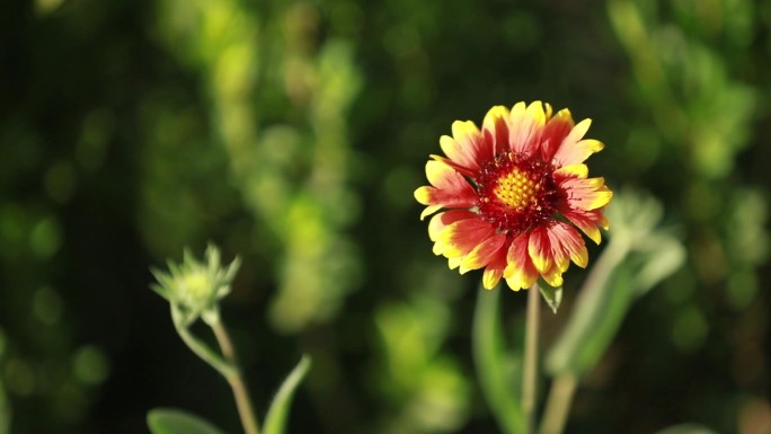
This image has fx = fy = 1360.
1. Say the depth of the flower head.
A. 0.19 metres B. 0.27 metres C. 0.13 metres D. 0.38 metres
D. 0.38 metres
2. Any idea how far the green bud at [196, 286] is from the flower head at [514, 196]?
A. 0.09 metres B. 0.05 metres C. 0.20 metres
A. 0.09 metres
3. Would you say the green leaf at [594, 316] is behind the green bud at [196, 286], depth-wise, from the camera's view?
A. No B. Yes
B. Yes
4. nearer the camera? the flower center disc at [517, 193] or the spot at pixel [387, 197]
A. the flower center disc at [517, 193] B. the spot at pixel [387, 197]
A. the flower center disc at [517, 193]
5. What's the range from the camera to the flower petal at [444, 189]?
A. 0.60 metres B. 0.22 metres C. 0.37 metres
C. 0.37 metres
